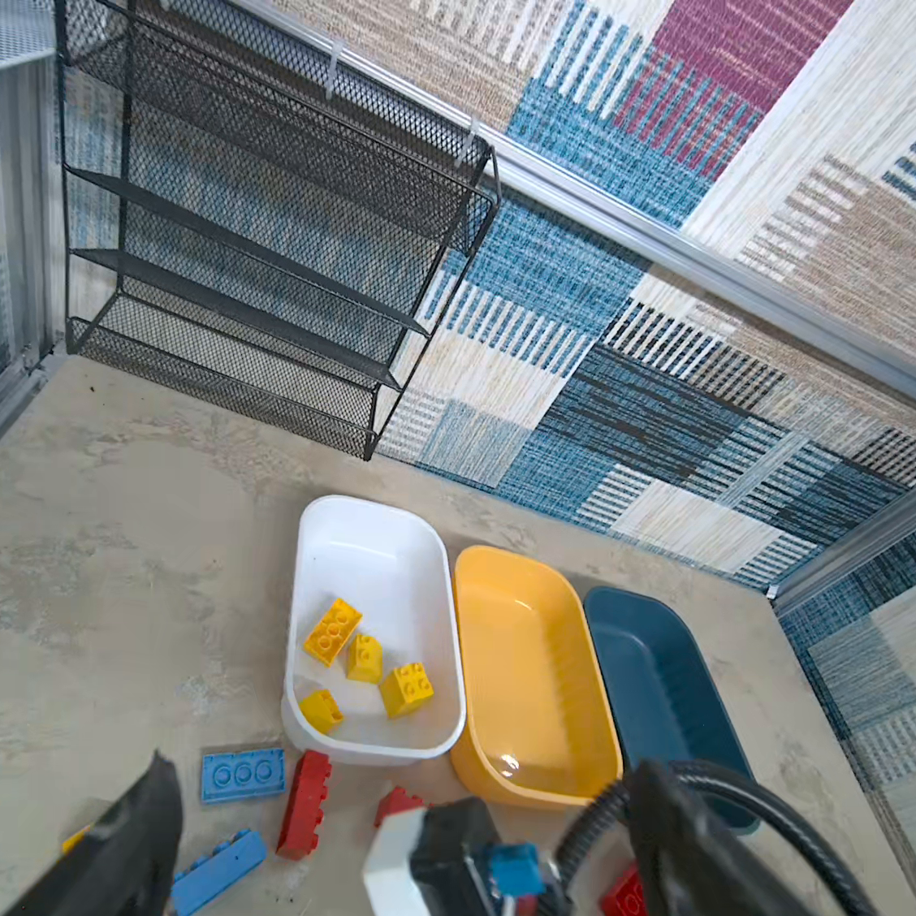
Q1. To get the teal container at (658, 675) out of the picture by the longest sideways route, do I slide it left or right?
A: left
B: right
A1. A

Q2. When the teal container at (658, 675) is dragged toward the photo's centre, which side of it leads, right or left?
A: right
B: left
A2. B

